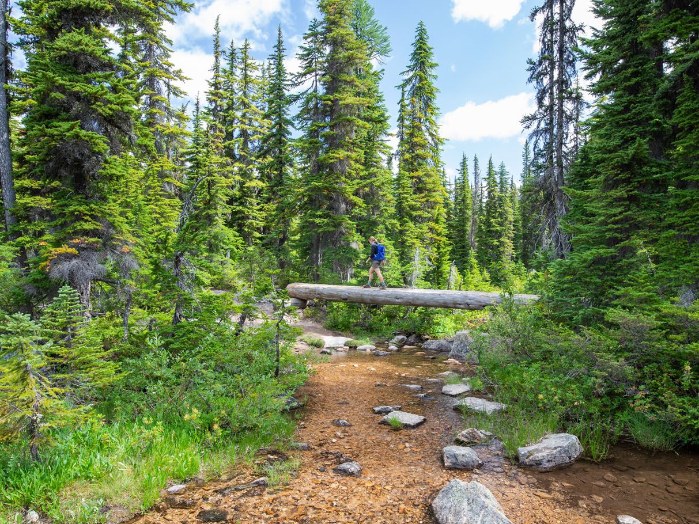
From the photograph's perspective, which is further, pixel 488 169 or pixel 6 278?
pixel 488 169

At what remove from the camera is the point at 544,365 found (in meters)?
7.20

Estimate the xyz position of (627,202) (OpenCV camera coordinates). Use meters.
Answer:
(6.17, -1.31, 7.46)

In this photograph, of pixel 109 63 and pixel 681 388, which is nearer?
pixel 681 388

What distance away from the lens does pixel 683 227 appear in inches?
265

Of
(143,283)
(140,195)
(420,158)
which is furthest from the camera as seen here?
(420,158)

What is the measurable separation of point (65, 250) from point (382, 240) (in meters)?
13.8

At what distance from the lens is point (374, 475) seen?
16.6 feet

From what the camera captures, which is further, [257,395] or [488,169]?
[488,169]

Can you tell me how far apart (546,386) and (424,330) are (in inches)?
367

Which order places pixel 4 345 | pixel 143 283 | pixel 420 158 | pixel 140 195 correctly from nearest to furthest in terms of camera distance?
pixel 4 345 < pixel 143 283 < pixel 140 195 < pixel 420 158

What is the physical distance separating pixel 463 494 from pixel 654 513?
234cm

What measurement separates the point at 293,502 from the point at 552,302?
7.37m

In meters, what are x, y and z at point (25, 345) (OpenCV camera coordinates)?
(-3.27, 0.85, 3.93)

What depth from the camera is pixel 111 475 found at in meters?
4.62

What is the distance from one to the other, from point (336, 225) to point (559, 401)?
13917 millimetres

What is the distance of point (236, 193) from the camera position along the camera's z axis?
2333 cm

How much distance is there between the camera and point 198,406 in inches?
241

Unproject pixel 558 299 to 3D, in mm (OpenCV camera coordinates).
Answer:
(5101, 901, 8347)

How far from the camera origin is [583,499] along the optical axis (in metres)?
4.33

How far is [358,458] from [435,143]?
22674mm

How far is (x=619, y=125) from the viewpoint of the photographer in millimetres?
8195

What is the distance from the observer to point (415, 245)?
21.6m
